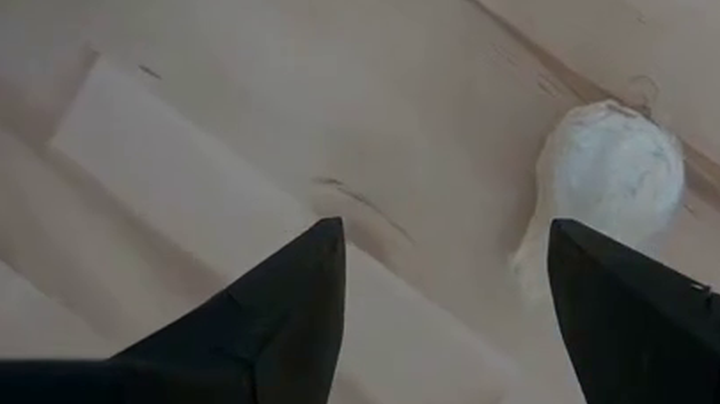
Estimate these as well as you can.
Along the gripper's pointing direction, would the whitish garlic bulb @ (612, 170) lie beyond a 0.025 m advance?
Yes
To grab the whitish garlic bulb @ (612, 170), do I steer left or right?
Right
